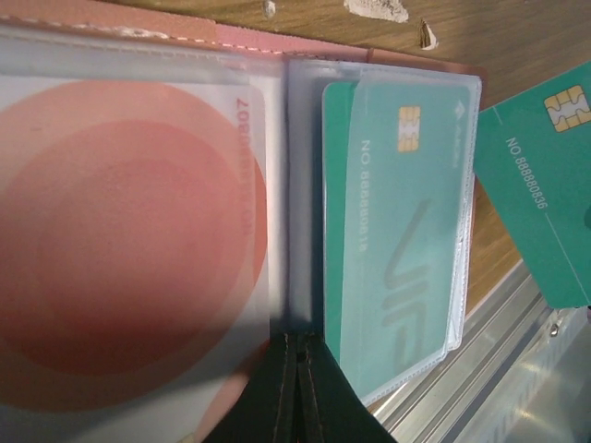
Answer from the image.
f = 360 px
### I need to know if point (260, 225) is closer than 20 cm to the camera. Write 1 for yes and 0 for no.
1

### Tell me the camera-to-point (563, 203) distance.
Somewhere near 11.1 cm.

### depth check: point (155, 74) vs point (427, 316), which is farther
Farther: point (427, 316)

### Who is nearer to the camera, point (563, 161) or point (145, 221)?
Point (145, 221), I think.

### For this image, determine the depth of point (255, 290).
That's 8.2 cm.

